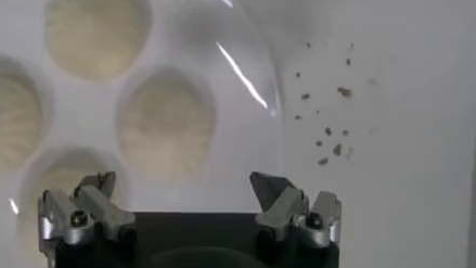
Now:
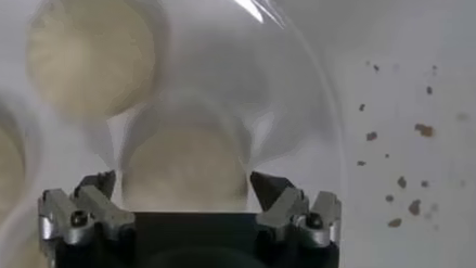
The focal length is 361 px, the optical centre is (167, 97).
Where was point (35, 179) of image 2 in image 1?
[50, 128]
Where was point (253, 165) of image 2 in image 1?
[216, 117]
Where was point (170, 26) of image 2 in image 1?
[153, 11]
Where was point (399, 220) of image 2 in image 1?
[326, 159]
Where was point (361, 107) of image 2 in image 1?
[297, 75]
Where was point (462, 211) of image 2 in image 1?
[372, 152]
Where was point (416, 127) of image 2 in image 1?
[338, 89]
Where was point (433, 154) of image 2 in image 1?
[351, 110]
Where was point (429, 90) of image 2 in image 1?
[348, 62]
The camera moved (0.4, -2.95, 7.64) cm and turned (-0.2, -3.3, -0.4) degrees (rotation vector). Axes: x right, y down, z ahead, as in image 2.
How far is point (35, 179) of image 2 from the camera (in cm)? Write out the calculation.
In image 1: (50, 128)
Lens distortion: small
With the camera's turn undone = (50, 128) rotated by (0.2, 3.3, 0.4) degrees = (72, 125)
Parallax in y = 125 - 179 = -54 px
Pixels from centre = 125 - 97 = 28 px
Depth = (focal length * move down - pixels from centre * move ahead) / parallax = (361 * (-2.95) - 28 * 7.64) / (-54) = (-1064.95 - 213.92) / (-54) = -1278.87 / (-54) = 23.7 cm
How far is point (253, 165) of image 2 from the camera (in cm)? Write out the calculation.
In image 1: (216, 117)
Lens distortion: small
With the camera's turn undone = (216, 117) rotated by (0.2, 3.3, 0.4) degrees = (237, 116)
Parallax in y = 116 - 165 = -49 px
Pixels from centre = 116 - 97 = 19 px
Depth = (focal length * move down - pixels from centre * move ahead) / parallax = (361 * (-2.95) - 19 * 7.64) / (-49) = (-1064.95 - 145.16) / (-49) = -1210.11 / (-49) = 24.7 cm
